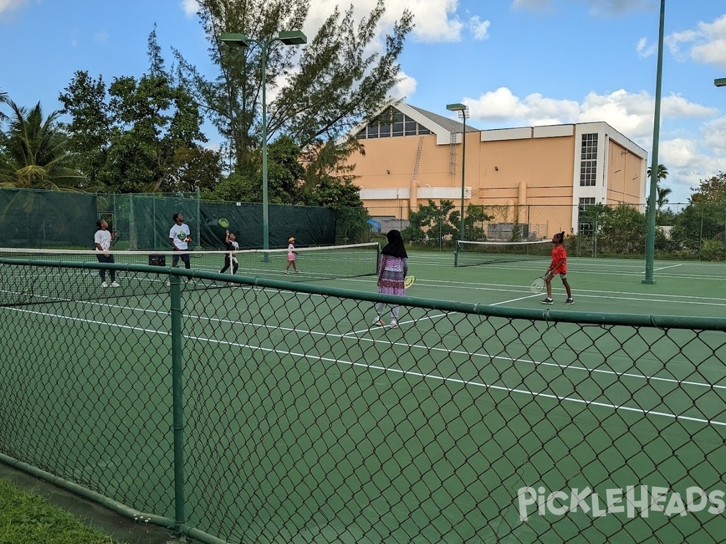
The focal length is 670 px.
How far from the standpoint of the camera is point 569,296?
44.6 ft

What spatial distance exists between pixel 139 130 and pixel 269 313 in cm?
2601

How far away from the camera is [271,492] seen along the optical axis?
4.16 metres

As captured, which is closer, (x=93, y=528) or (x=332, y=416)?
(x=93, y=528)

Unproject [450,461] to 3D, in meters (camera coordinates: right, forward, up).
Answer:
(0.63, 4.82, -1.35)

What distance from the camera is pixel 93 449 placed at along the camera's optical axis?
4870 mm

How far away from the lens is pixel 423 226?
37.9 meters

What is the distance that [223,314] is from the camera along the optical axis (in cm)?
1163

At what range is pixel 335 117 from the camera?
39.6 m

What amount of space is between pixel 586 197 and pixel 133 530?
45074 millimetres

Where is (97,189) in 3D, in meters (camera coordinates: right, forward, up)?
(-13.79, 34.77, 4.30)

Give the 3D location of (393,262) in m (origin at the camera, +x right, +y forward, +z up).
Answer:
(0.47, 10.30, 0.14)

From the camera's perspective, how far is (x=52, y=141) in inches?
1350

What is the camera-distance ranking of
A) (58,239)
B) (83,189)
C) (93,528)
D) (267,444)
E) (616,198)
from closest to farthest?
(93,528), (267,444), (58,239), (83,189), (616,198)

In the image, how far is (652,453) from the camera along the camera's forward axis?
5.06 metres

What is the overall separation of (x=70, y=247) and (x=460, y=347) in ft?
66.5

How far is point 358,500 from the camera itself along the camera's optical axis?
13.6 ft

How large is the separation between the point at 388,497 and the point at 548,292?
9776 mm

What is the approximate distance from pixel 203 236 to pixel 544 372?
23945 millimetres

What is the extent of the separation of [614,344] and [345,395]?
434cm

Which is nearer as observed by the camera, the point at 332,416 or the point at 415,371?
the point at 332,416

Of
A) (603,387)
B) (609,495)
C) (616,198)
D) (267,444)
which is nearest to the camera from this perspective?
(609,495)
